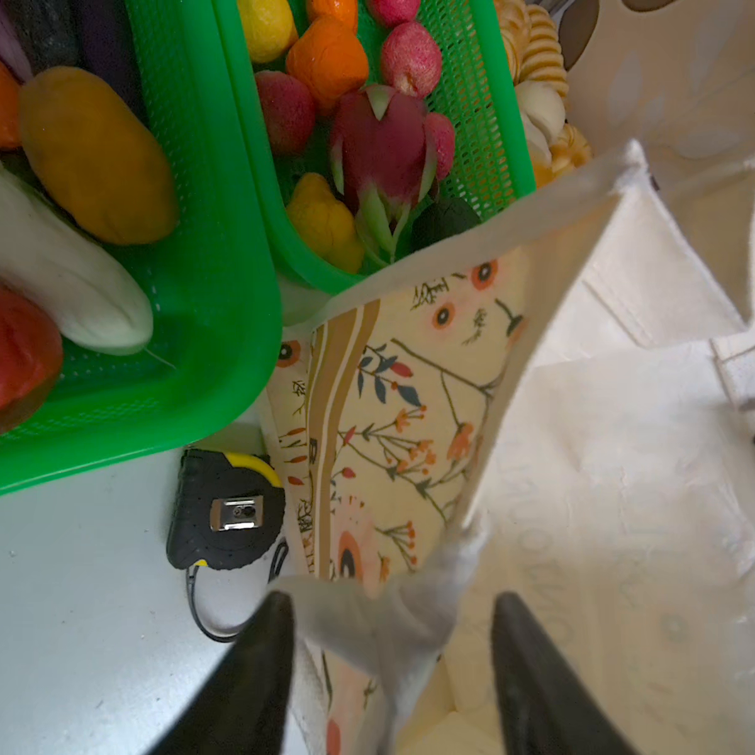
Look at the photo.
Q: Scanning the image from right to left, is the lemon passed before the dragon fruit at [384, 143]?
A: No
Q: If this image were split down the middle into two tiles, which tile would lack the tape measure, right or left?
A: Right
Q: After turning this image 90 degrees to the right, is the tape measure in the bottom or top half?
A: Top
Q: To back off from the lemon, should the gripper head left or right in the camera's view?
A: Right
